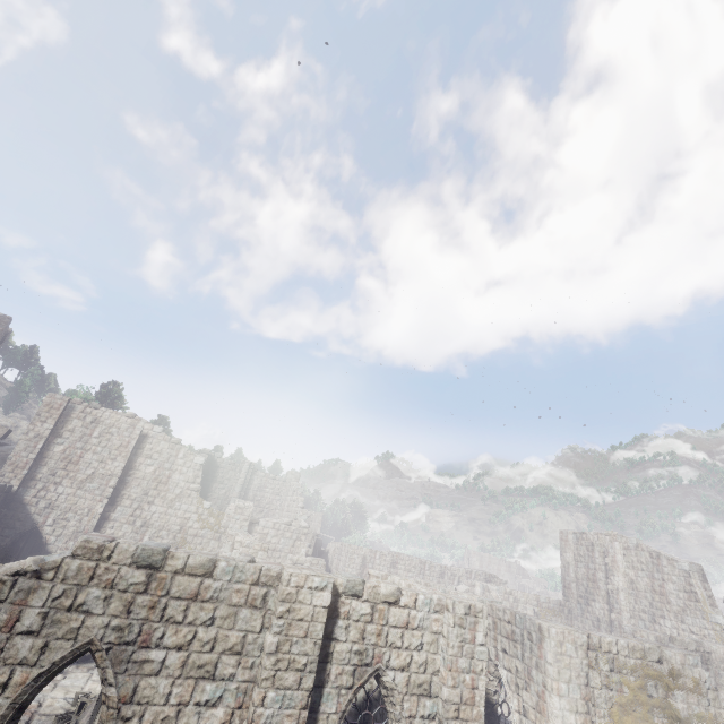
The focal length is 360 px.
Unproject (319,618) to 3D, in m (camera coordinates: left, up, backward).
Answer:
(1.06, -6.40, -9.05)

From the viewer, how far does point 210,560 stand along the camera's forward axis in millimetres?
8867

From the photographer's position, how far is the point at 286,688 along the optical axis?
328 inches

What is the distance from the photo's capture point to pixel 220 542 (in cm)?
2606

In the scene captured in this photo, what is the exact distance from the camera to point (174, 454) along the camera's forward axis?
2683 cm

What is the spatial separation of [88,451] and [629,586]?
137ft

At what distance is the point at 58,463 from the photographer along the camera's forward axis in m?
24.0

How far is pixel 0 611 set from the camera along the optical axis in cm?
723

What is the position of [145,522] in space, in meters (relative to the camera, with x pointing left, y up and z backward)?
(14.82, -10.95, -24.77)

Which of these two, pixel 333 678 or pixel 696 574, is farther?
pixel 696 574

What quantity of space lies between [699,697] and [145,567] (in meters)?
17.6

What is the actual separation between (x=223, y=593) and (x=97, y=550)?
117 inches

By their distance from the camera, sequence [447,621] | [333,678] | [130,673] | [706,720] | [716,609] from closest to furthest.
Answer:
[130,673], [333,678], [447,621], [706,720], [716,609]

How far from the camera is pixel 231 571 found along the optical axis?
29.4 ft

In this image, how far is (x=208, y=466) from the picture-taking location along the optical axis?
3581 centimetres

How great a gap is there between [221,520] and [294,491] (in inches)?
325

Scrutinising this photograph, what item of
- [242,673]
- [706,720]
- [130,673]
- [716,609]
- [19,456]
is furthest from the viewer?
[716,609]

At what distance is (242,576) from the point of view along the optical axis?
29.6 feet

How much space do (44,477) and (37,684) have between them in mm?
21788

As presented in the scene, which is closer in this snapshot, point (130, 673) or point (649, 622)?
point (130, 673)

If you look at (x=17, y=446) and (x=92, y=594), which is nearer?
(x=92, y=594)

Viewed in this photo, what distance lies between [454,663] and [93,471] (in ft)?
83.5

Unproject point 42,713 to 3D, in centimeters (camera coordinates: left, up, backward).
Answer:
(1059, -1164, -1200)
